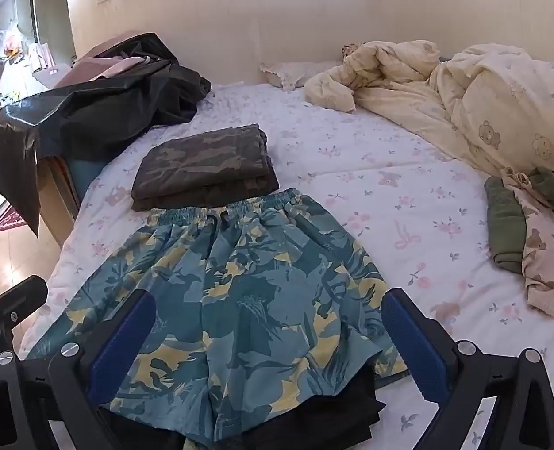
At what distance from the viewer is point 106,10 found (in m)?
1.144

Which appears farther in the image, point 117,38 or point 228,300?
point 117,38

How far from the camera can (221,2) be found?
132.1 centimetres

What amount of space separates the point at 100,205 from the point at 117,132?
0.303 meters

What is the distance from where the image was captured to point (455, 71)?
0.713 m

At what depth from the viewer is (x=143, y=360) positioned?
283 mm

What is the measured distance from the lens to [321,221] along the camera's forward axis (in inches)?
19.54

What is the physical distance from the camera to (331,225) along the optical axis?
0.486 m

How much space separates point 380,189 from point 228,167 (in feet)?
1.109

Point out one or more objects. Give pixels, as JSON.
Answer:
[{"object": "cream duvet", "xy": [523, 105]}]

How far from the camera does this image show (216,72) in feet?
5.298

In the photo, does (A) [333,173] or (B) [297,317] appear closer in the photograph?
(B) [297,317]

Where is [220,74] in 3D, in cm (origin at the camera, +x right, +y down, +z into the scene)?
(-37.8, -101.4, 162.9)

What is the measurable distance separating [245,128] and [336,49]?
4.677 feet

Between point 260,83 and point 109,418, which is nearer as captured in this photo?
point 109,418

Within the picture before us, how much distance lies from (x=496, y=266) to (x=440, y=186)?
0.265 meters

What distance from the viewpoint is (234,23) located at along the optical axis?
4.682 feet

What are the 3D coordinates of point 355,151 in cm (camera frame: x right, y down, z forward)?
(22.3, -20.4, 73.3)
